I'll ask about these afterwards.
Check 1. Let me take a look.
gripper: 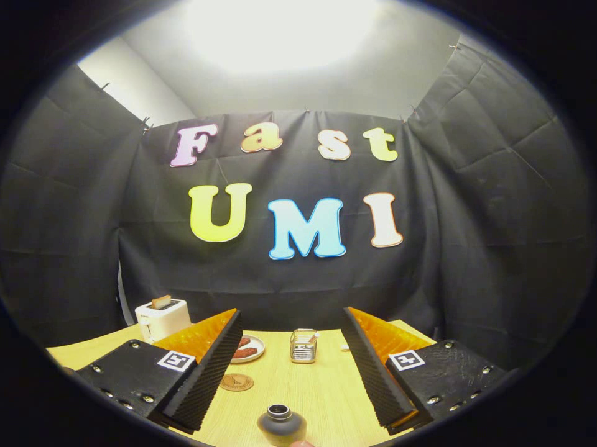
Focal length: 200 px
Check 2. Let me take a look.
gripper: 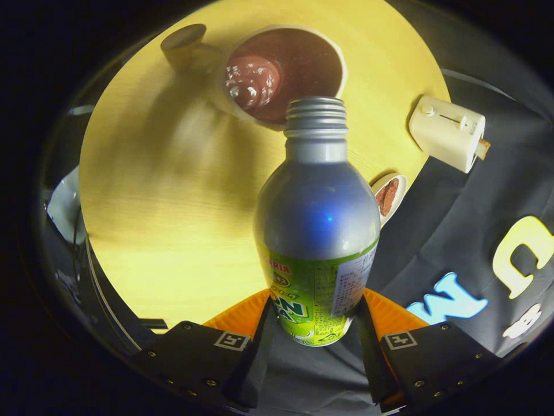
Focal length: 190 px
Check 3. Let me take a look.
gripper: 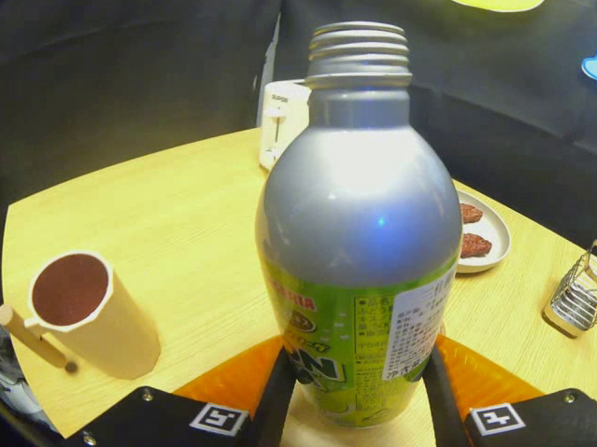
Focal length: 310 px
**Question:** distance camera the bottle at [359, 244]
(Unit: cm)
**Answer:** Around 6.8 centimetres

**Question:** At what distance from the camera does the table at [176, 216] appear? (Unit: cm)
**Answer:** Around 42.5 centimetres

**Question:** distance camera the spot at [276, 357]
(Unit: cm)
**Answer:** Around 12.3 centimetres

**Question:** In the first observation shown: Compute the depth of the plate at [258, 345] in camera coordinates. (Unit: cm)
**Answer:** Around 54.0 centimetres

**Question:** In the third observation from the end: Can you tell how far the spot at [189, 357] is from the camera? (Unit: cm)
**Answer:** Around 6.2 centimetres

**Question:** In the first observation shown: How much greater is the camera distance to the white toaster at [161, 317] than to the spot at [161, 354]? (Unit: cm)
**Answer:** Around 41.1 centimetres

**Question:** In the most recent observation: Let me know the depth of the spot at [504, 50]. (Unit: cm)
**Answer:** Around 41.8 centimetres

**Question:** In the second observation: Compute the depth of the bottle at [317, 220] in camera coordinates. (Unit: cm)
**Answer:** Around 6.8 centimetres

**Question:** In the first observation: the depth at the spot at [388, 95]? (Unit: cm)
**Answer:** Around 148.5 centimetres

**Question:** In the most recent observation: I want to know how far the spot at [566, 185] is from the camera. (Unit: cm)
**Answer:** Around 42.7 centimetres

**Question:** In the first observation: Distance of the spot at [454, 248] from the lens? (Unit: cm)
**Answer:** Around 66.6 centimetres

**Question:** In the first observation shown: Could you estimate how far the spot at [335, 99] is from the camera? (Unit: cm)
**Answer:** Around 167.5 centimetres

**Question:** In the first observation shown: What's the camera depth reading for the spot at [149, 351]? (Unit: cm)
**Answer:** Around 5.5 centimetres

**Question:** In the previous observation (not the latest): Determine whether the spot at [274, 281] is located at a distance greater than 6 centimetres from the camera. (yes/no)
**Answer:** Yes

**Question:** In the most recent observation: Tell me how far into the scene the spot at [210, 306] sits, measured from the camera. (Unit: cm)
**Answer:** Around 28.8 centimetres

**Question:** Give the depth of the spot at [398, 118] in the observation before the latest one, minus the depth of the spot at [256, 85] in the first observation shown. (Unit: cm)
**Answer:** -131.3 centimetres

